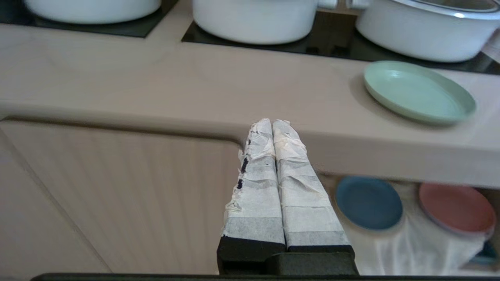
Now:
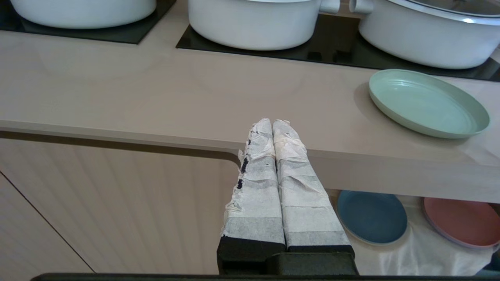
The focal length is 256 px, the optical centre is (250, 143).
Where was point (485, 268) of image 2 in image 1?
[477, 255]
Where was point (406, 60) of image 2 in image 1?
[400, 54]
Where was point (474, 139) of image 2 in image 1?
[462, 124]
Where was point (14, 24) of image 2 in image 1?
[26, 18]
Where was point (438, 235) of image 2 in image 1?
[432, 223]
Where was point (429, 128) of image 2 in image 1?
[419, 114]
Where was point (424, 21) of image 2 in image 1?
[416, 16]
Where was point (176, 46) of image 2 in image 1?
[181, 39]
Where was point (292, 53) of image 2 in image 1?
[292, 47]
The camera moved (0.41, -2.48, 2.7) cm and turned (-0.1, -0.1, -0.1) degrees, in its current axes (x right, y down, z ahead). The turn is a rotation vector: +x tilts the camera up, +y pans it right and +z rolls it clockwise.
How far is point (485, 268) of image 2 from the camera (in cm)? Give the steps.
Match in image 1: (477, 255)
Lens distortion: small
With the camera's turn undone = (477, 255) rotated by (0.1, 0.1, 0.1) degrees = (477, 255)
Shift in y = 255 - 268 = -13 px
Pixels from centre = 255 - 143 = 112 px
Depth = (focal length * move down - pixels from centre * move ahead) / shift = (256 * (-2.48) - 112 * 2.7) / (-13) = (-634.88 - 302.4) / (-13) = -937.28 / (-13) = 72.1 cm
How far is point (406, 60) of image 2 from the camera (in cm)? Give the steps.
Match in image 1: (400, 54)
Lens distortion: small
With the camera's turn undone = (400, 54) rotated by (0.1, 0.1, 0.1) degrees = (401, 54)
Shift in y = 54 - 60 = -6 px, too small to triangulate
Depth by eye ~ 59.8 cm
